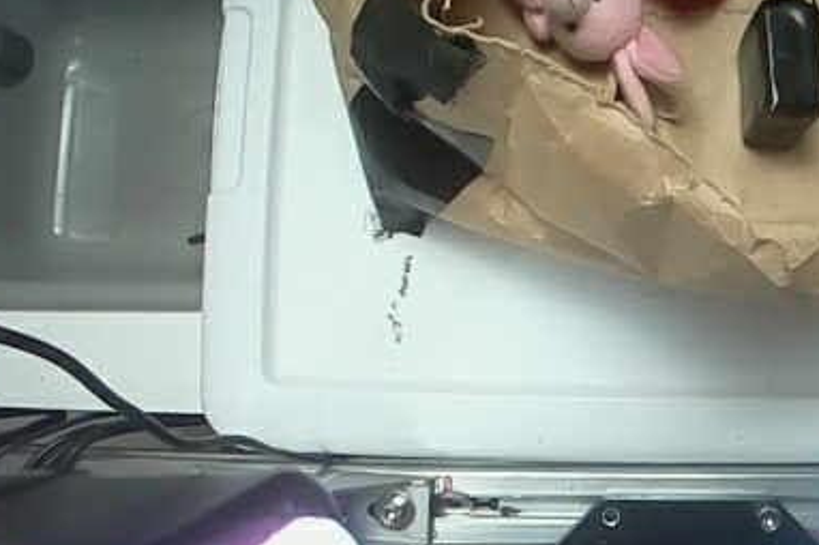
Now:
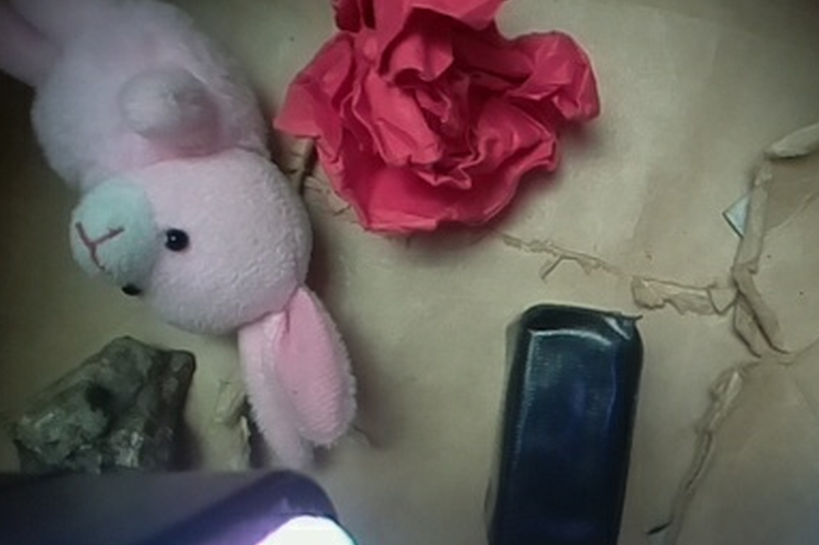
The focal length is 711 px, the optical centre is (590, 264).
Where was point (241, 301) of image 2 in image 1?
[622, 27]
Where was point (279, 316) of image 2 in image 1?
[634, 41]
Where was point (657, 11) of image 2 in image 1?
out of view
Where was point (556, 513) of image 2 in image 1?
[797, 84]
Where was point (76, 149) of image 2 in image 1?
out of view
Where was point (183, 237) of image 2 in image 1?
out of view
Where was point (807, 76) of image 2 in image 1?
out of view
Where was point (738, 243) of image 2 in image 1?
out of view
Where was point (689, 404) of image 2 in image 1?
out of view
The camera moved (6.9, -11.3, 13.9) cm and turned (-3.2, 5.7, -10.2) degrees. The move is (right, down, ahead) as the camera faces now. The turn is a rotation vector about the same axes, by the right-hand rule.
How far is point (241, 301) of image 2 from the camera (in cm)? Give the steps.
Same point in image 1: (622, 27)
Lens distortion: small
Without the rotation = (622, 27) rotated by (3.2, -5.7, 10.2) degrees = (597, -14)
Disparity in x = 597 - 241 = 356 px
Pixels from centre = 597 - 590 = 7 px
Depth = (focal length * move right - pixels from centre * move ahead) / disparity = (711 * 6.9 - 7 * 13.9) / 356 = (4905.9 - 97.3) / 356 = 4808.6 / 356 = 13.5 cm
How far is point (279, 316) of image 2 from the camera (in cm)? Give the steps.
Same point in image 1: (634, 41)
Lens distortion: small
Without the rotation = (634, 41) rotated by (3.2, -5.7, 10.2) degrees = (607, 3)
Disparity in x = 607 - 279 = 328 px
Pixels from centre = 607 - 590 = 17 px
Depth = (focal length * move right - pixels from centre * move ahead) / disparity = (711 * 6.9 - 17 * 13.9) / 328 = (4905.9 - 236.3) / 328 = 4669.6 / 328 = 14.2 cm
